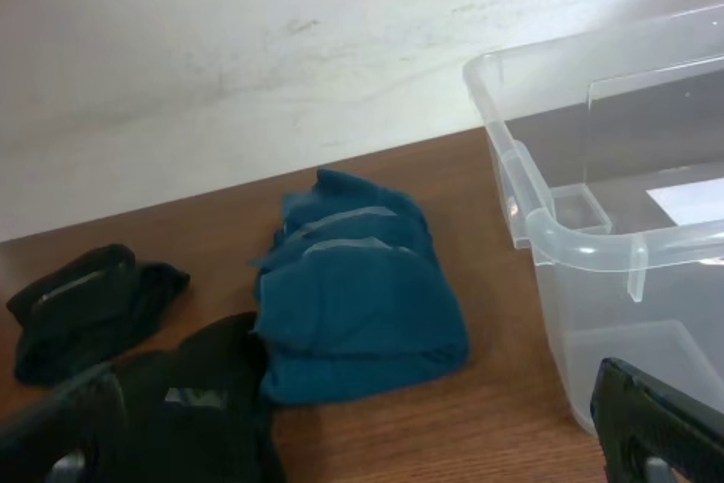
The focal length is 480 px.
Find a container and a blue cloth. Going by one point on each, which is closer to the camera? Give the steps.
Container: pixel (660, 119), depth ≈ 40.5 cm
Blue cloth: pixel (359, 329), depth ≈ 27.7 cm
Comparison: 27.7 < 40.5
Answer: blue cloth
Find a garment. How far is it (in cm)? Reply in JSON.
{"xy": [88, 309], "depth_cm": 39.1}
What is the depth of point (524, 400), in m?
0.273
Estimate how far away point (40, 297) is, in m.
0.434
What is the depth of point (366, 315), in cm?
27.6
